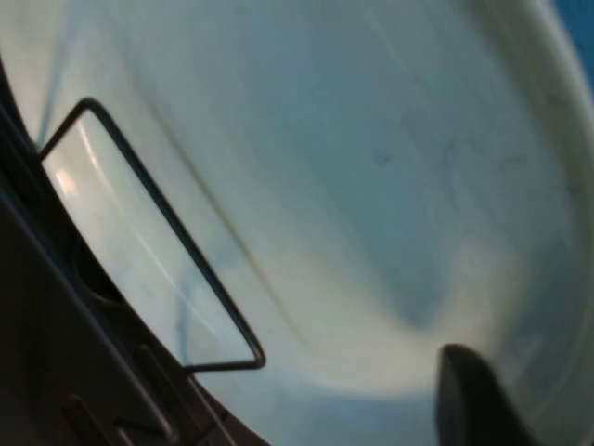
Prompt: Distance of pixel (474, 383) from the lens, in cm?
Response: Its depth is about 9.5 cm.

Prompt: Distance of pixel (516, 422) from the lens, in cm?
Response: Its depth is about 8.4 cm.

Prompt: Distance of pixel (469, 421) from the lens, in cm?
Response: Its depth is about 8.6 cm.

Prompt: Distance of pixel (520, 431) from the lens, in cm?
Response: Its depth is about 8.1 cm.

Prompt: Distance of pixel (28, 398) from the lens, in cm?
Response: Its depth is about 22.9 cm.

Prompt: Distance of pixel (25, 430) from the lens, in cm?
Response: Its depth is about 22.7 cm.

